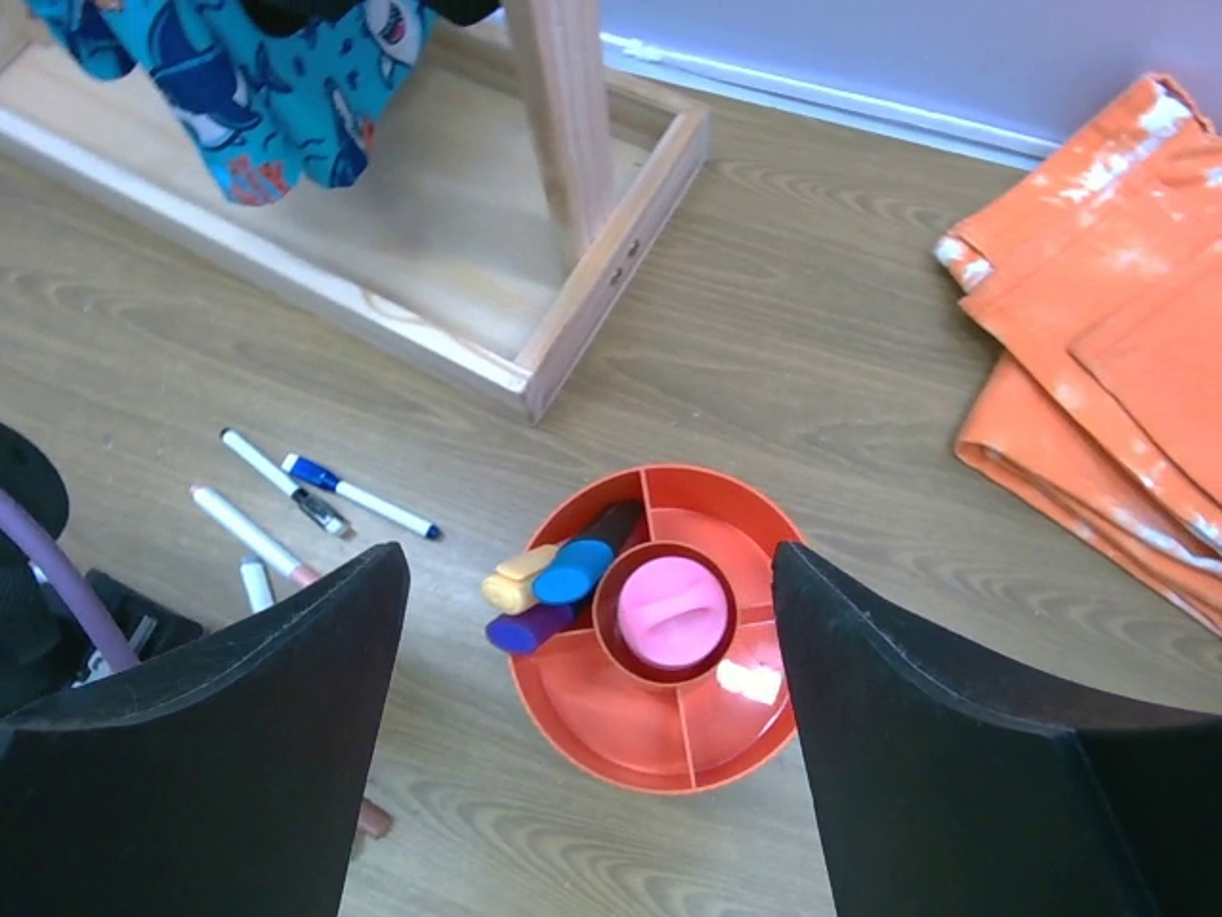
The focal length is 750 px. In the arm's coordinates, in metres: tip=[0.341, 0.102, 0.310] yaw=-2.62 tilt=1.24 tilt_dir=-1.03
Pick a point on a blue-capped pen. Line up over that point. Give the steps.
Blue-capped pen: at (298, 467)
Going straight down, the gripper lands at: (628, 652)
Error right in the picture ~ -0.214 m
Error up in the picture ~ 0.132 m
Picture right, in the arm's axes = (cos(yaw), sin(yaw)) = (cos(-2.62), sin(-2.62)) = (-0.867, -0.498)
Picture up, in the arm's axes = (-sin(yaw), cos(yaw)) = (0.498, -0.867)
Move = error right * picture right + error up * picture up = -0.214 * (-0.867, -0.498) + 0.132 * (0.498, -0.867) = (0.251, -0.008) m
New position = tip + move = (0.341, 0.102) + (0.251, -0.008) = (0.592, 0.094) m
Distance to move = sqrt(0.251**2 + (-0.008)**2) = 0.251 m
Already lined up (within 0.02 m)? 0.251 >= 0.02, so no
